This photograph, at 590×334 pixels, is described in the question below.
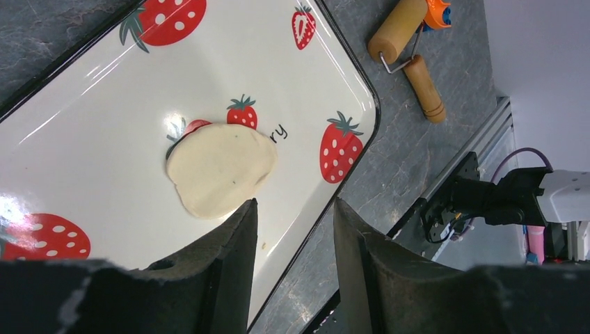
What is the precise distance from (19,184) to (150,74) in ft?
0.380

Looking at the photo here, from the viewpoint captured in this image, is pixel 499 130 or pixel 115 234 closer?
pixel 115 234

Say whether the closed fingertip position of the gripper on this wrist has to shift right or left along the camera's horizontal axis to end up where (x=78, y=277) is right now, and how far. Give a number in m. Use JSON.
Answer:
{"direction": "left", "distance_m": 0.022}

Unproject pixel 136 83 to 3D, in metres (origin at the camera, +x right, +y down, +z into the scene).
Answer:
(-0.127, -0.066, 0.233)

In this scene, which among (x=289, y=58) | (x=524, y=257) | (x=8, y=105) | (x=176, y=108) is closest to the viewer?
(x=8, y=105)

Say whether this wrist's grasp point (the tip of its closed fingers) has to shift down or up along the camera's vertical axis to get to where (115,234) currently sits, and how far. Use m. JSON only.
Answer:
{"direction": "down", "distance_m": 0.033}

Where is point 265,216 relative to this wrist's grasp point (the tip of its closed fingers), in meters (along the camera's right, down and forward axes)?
(-0.034, 0.032, 0.168)

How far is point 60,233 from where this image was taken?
215 mm

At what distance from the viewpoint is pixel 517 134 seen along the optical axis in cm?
72.8

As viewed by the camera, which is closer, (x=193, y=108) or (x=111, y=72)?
(x=111, y=72)

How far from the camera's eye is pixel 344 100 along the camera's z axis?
0.368 meters

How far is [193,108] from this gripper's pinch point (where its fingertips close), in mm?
160

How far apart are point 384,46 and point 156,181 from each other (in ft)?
0.973

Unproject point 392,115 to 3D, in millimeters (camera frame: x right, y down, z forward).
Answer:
(132, -77, 433)

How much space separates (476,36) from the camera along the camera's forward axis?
56.4cm

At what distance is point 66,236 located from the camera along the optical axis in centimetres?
21.7

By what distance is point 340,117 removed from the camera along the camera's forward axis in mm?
368

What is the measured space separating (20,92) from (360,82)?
12.59 inches

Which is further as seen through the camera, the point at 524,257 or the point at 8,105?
the point at 524,257

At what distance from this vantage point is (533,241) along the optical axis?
0.837 meters

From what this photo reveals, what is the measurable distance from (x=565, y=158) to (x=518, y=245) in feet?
0.937

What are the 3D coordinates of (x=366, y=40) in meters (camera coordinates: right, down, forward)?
(0.085, -0.165, 0.385)

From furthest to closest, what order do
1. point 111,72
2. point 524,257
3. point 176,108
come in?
point 524,257 → point 176,108 → point 111,72

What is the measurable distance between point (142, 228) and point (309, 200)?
0.177m

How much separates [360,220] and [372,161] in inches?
12.39

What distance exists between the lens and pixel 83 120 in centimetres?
21.6

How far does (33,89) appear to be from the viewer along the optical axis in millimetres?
197
